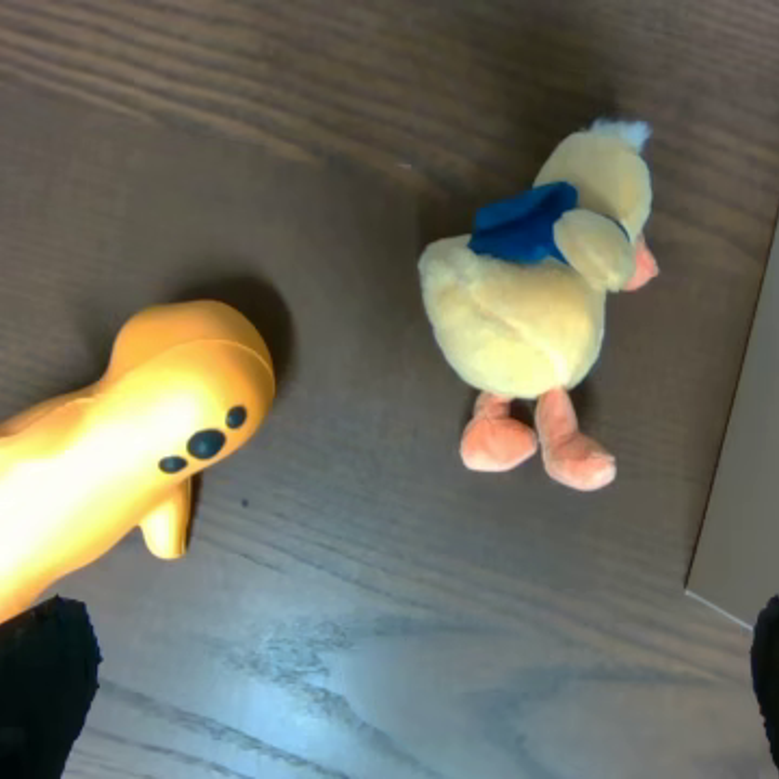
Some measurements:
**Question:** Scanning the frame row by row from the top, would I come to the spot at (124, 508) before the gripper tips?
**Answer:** yes

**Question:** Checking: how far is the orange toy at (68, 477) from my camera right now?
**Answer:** roughly 24.5 centimeters

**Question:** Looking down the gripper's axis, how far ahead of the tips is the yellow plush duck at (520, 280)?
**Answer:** roughly 17.7 centimeters

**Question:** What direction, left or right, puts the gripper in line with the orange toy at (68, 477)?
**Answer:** left

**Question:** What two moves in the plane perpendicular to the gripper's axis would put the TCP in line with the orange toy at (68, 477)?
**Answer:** 12.1 centimeters to the left, then 6.3 centimeters down

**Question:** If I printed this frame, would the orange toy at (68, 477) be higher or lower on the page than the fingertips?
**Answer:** higher

